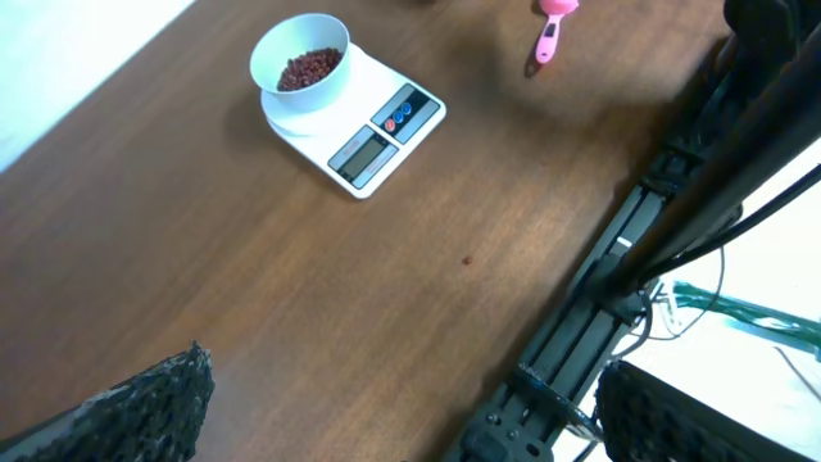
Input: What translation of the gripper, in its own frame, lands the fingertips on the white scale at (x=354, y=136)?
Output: Left: 6.7 cm / down: 4.3 cm / forward: 41.5 cm.
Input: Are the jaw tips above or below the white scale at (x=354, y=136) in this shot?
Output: Below.
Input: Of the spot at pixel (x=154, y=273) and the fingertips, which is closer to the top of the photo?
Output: The spot at pixel (x=154, y=273).
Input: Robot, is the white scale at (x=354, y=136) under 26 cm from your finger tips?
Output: No.
